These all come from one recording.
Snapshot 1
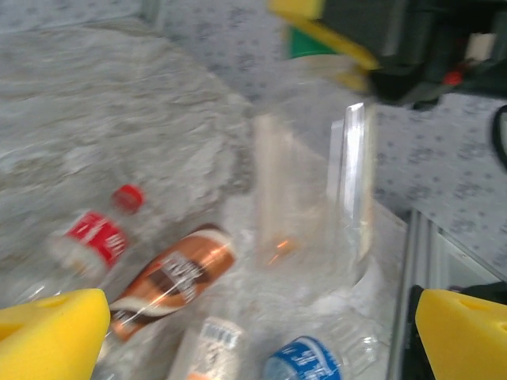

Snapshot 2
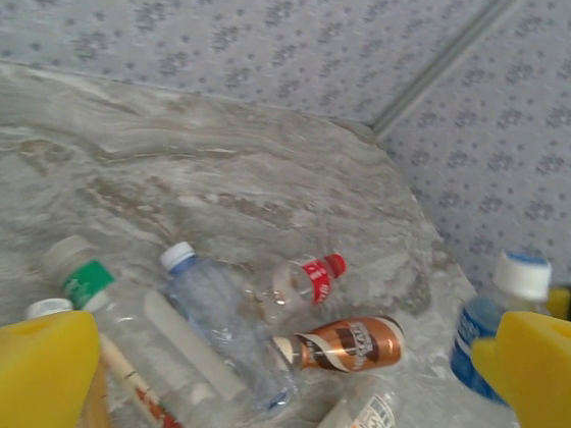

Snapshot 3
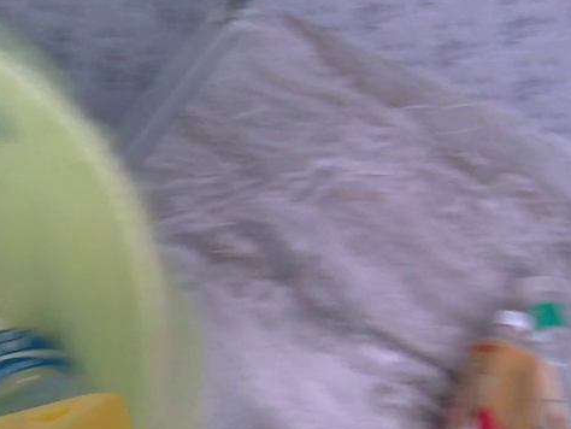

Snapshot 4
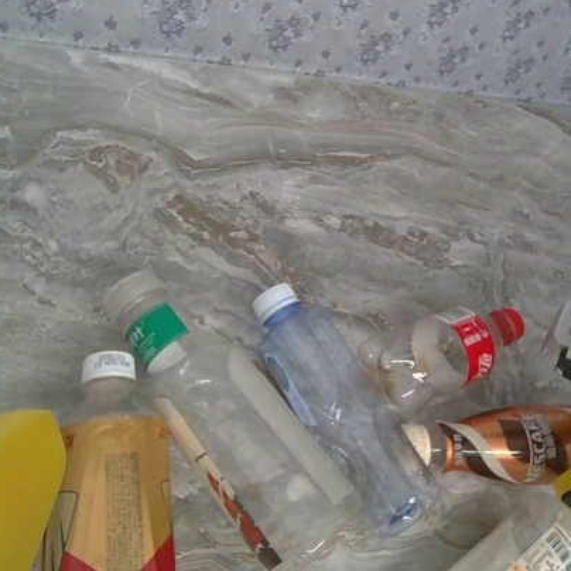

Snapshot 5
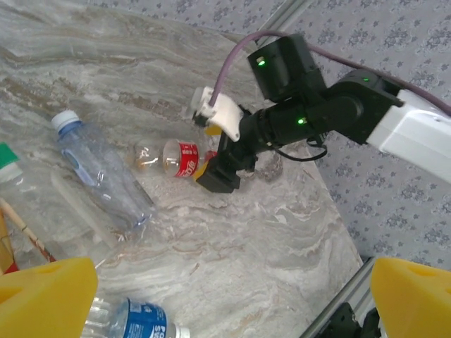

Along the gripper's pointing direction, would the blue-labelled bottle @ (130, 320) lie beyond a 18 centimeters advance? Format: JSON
{"estimate": false}

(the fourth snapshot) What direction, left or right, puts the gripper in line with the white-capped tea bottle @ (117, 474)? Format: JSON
{"estimate": "left"}

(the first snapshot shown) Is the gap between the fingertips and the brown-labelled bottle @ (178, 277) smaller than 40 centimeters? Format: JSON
{"estimate": true}

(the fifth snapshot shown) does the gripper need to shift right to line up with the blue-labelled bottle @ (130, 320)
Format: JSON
{"estimate": false}

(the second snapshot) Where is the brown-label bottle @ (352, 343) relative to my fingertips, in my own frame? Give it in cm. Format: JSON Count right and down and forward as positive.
{"right_cm": 6.2, "down_cm": 26.8, "forward_cm": 24.5}

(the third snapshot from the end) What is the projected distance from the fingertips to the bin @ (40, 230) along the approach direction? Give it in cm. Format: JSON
{"estimate_cm": 14.4}

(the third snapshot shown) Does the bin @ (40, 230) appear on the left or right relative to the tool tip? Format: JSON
{"estimate": "left"}

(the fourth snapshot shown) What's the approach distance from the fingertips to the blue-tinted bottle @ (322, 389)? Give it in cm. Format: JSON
{"estimate_cm": 24.4}

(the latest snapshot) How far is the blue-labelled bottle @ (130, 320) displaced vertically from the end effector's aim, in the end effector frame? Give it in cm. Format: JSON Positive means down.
{"down_cm": 20.2}

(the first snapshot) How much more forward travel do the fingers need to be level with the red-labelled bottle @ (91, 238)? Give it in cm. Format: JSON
{"estimate_cm": 15.2}

